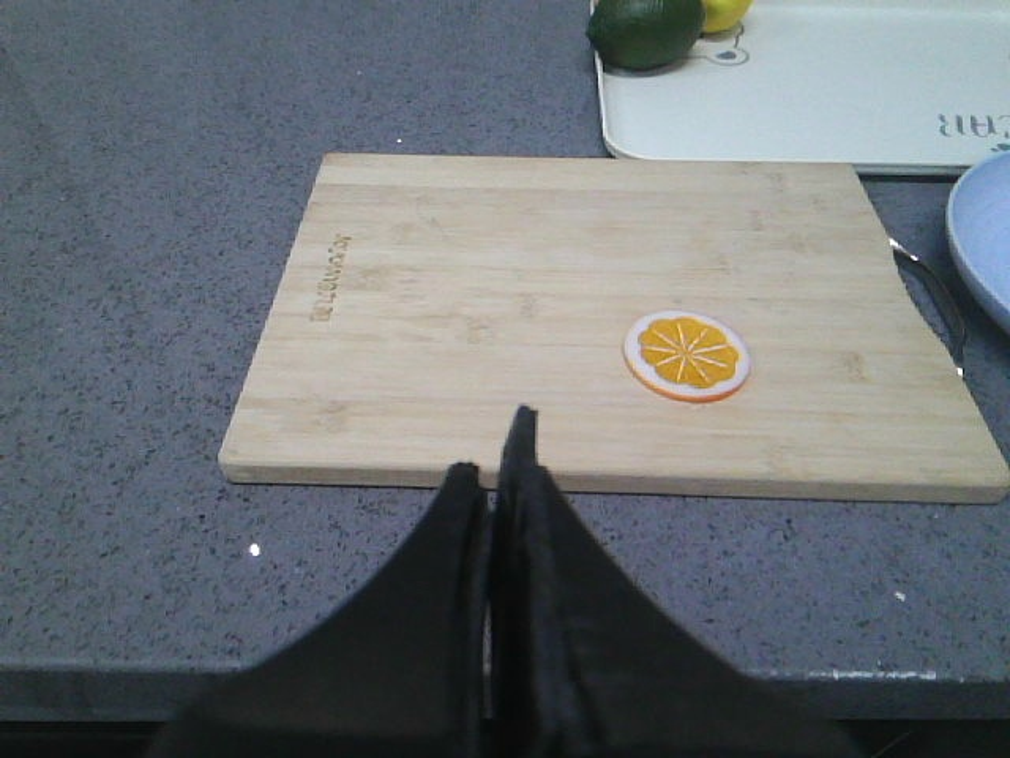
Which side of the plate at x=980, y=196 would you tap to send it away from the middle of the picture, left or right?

left

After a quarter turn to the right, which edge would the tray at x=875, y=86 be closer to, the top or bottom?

bottom

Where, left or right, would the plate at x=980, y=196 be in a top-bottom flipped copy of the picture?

right

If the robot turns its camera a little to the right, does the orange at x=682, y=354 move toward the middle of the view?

yes

